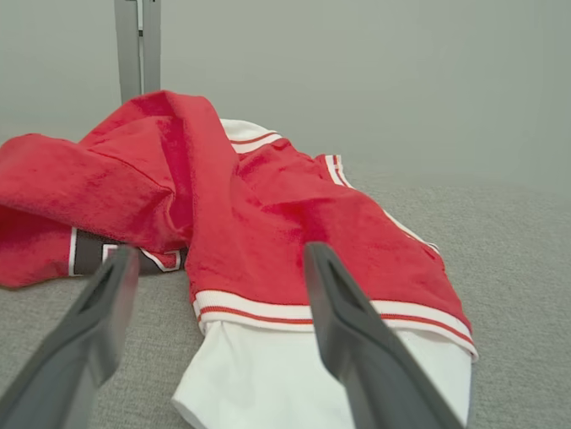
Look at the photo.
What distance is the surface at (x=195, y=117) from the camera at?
29.5 cm.
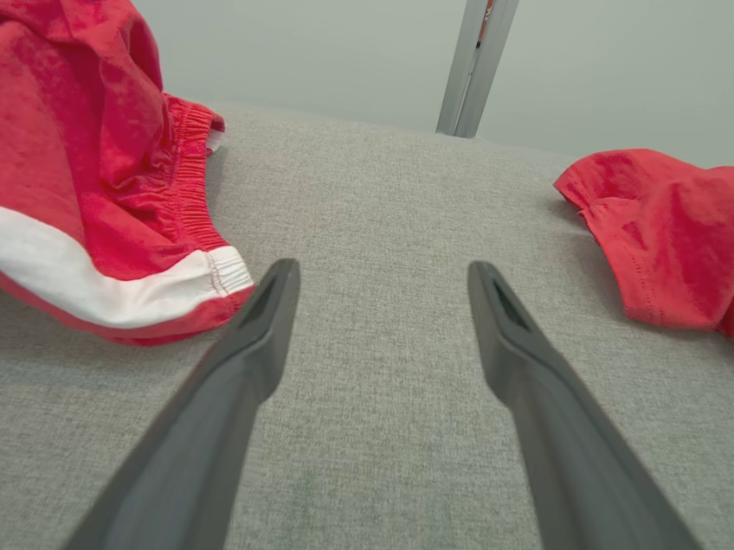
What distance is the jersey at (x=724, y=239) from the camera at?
20.9 cm.
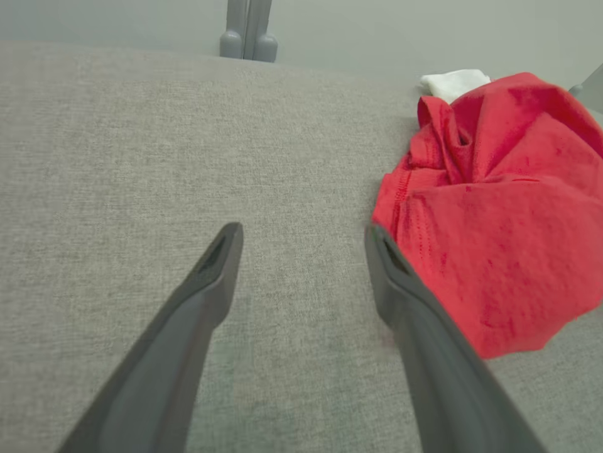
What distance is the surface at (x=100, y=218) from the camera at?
15.7 cm.
